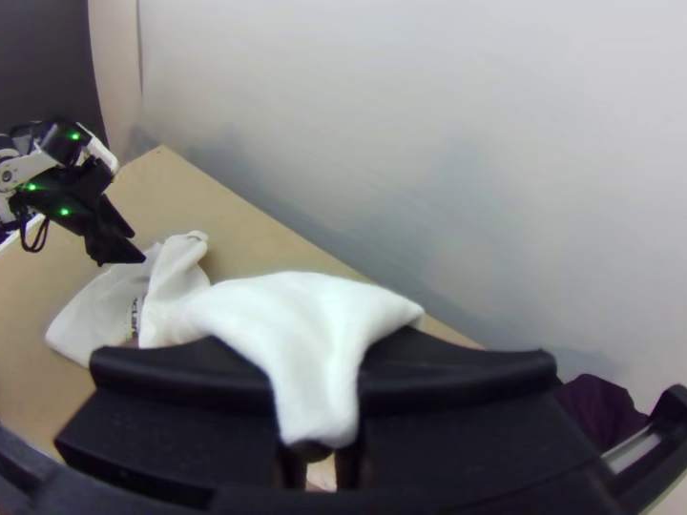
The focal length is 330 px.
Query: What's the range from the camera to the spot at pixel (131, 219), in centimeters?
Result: Roughly 53.9 centimeters.
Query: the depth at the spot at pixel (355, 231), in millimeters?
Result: Roughly 712 millimeters.
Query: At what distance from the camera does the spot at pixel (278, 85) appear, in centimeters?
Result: Roughly 57.9 centimeters.
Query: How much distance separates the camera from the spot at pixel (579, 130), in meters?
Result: Roughly 0.349 meters.
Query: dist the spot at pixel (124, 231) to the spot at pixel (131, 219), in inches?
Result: Roughly 5.8 inches.
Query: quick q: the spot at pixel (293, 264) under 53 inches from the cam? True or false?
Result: True.
